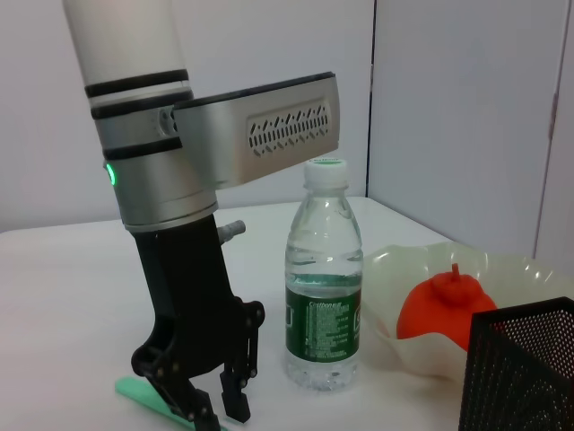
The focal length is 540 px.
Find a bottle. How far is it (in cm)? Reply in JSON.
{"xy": [324, 255], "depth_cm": 39.2}
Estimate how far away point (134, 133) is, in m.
0.28
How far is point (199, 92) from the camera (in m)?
0.83
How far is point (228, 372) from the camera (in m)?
0.37
